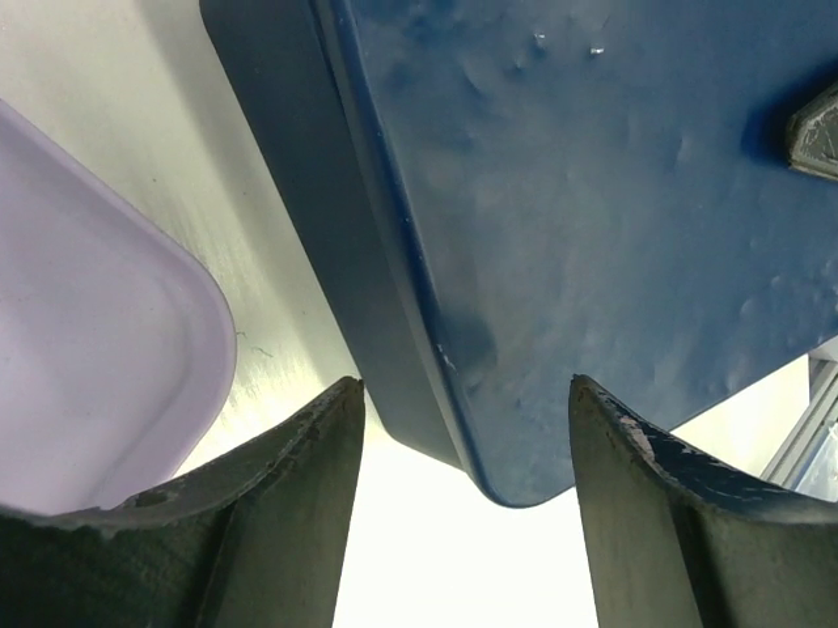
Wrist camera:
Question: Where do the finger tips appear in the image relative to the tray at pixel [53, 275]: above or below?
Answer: In the image, the finger tips are below the tray at pixel [53, 275].

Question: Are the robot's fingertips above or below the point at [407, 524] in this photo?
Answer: The robot's fingertips appear above the point at [407, 524] in the photo.

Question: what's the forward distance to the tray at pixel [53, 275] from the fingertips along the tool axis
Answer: It's 0.6in.

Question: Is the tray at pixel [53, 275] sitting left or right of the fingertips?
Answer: The answer is left.

